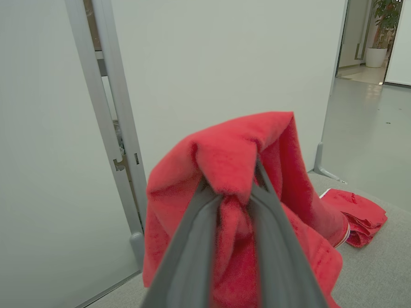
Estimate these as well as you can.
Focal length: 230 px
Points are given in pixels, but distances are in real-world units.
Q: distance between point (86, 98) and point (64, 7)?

about 18.1 cm

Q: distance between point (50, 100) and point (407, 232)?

about 86.9 cm

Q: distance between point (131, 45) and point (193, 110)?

about 23.4 cm

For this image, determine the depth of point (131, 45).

about 53.4 cm

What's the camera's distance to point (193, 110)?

about 68.2 cm

